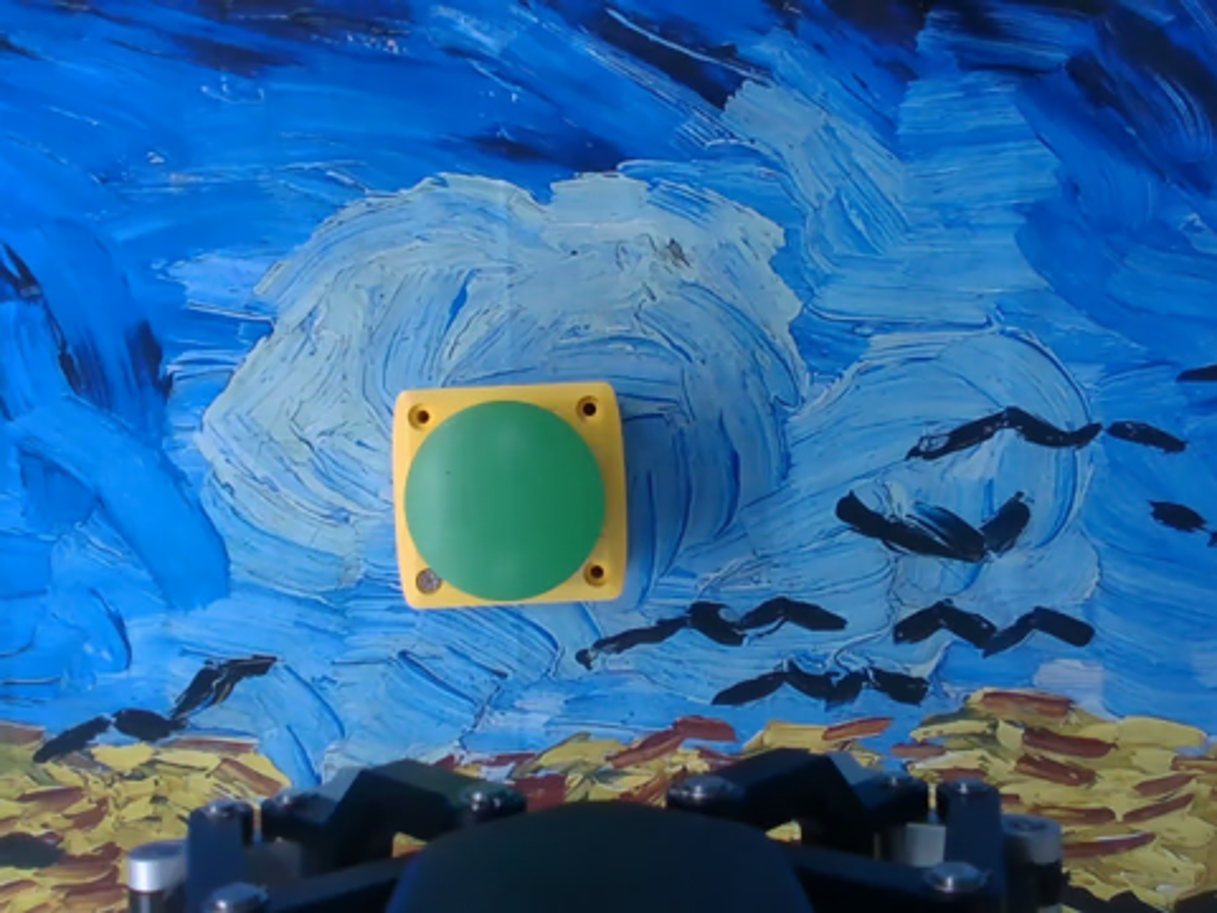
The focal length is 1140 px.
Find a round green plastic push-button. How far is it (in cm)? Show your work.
Location: (503, 480)
Edges: (460, 589), (548, 412)
Size in pixels = √((548 − 460)² + (589 − 412)²) = 198 px
True size ≈ 5.9 cm
Distance = focal length × true size / size in pixels = 1140 × 5.9 / 198 = 34.0 cm
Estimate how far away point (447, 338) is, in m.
0.42
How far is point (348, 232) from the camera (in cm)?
42.5
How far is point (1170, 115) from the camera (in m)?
0.43
